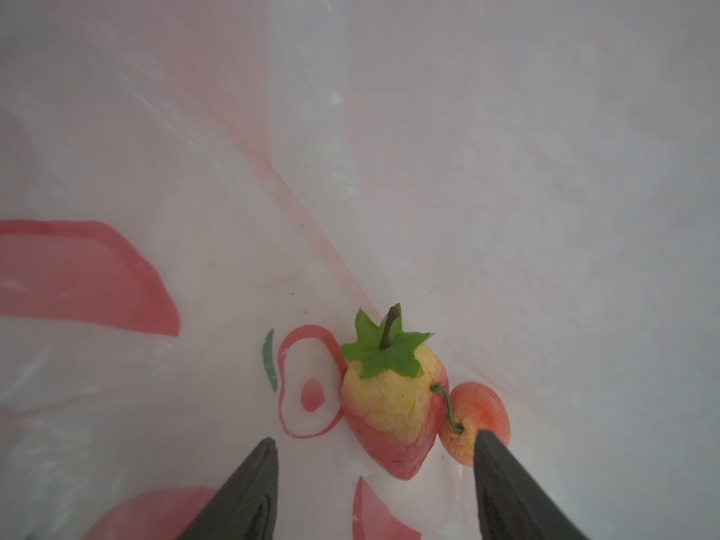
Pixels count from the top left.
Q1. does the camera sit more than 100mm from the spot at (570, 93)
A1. yes

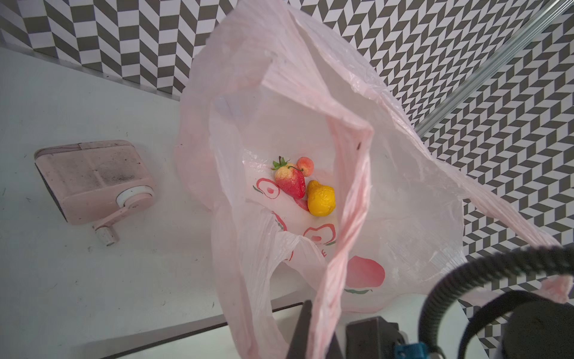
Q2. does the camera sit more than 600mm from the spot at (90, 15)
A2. no

